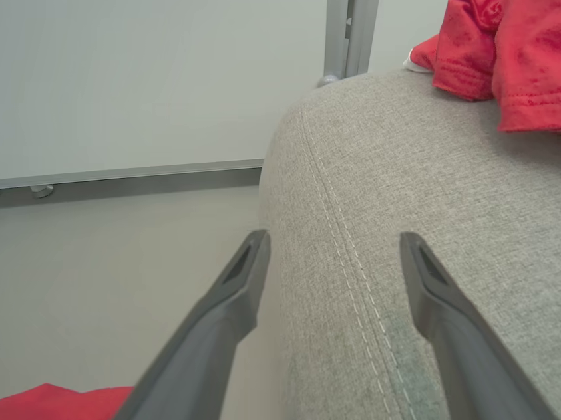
Prompt: Need the farther of the metal rail at (96, 174) and the spot at (18, 406) from the camera.
Response: metal rail at (96, 174)

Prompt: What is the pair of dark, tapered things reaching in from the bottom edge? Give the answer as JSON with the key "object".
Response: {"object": "gripper fingers"}

Prompt: What's the camera's distance to the spot at (118, 271) (cm)? A rough figure will do. Just the number.
Response: 56

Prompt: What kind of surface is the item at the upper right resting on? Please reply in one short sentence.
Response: It is resting on a padded surface covered in grey woven fabric.

Prompt: So how far is the metal rail at (96, 174) from the spot at (494, 151) (cm)? A rough figure will do. Just the number.
Response: 65

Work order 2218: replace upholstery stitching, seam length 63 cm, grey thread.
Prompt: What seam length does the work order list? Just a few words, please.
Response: 63 cm

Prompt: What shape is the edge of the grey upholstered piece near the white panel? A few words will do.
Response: Softly rounded

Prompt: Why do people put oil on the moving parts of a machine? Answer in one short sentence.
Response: Oil reduces friction and wear between the moving parts.

